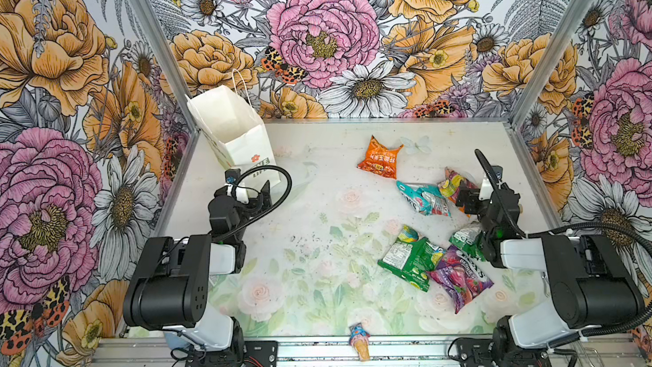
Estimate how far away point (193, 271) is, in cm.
48.0
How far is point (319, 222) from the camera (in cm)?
97.2
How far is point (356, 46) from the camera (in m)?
1.045
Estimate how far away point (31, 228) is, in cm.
61.1
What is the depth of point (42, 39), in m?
0.631
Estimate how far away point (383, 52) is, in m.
1.061
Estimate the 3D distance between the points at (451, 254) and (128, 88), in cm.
96.0
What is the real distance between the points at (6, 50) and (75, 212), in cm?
33.4
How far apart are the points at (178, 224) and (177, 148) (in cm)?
29.7
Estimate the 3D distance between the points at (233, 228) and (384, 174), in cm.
50.3
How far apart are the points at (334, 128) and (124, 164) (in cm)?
66.6
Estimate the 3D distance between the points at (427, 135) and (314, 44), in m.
0.503
